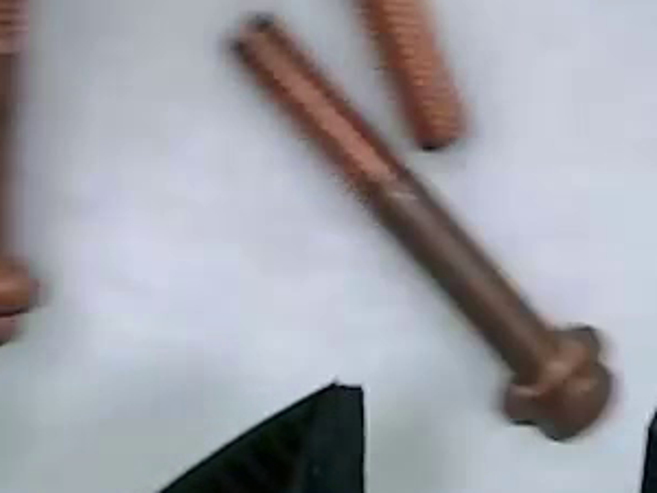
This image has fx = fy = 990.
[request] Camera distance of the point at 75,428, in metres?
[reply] 0.175
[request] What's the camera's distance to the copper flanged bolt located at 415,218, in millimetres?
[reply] 140
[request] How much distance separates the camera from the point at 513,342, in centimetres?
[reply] 14.5
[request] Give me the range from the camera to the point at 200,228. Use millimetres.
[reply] 158
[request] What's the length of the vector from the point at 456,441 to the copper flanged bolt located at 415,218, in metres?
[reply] 0.048
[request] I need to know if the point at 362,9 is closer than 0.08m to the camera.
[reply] Nope
